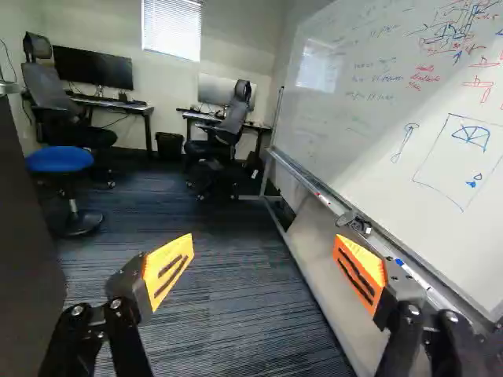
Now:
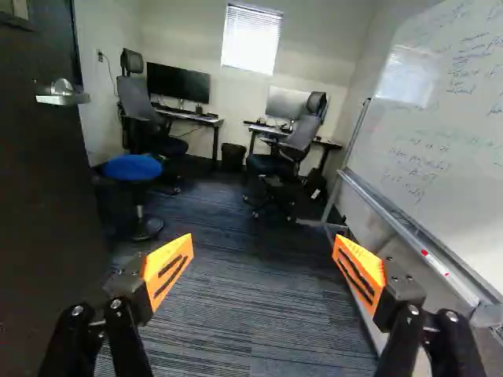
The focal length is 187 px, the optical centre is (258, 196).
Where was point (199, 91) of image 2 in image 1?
[120, 77]
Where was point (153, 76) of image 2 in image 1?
[62, 61]
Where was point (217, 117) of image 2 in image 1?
[145, 104]
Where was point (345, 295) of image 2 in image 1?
[280, 246]
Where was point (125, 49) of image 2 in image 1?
[28, 33]
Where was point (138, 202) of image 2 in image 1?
[70, 196]
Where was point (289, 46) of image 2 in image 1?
[213, 34]
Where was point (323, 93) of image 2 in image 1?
[247, 81]
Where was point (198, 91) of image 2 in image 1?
[119, 77]
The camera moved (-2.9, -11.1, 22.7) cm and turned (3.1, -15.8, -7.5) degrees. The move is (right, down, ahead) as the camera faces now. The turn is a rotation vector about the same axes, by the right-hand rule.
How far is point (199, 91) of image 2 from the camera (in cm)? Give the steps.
In image 1: (120, 77)
Lens distortion: small
Without the rotation = (120, 77) rotated by (-3.1, 15.8, 7.5) degrees = (203, 94)
Disparity in x = 203 - 199 = 4 px, too small to triangulate
Estimated depth ≈ 256.5 cm
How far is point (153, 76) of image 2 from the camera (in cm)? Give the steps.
In image 1: (62, 61)
Lens distortion: too large to triangulate
Estimated depth ≈ 243.1 cm
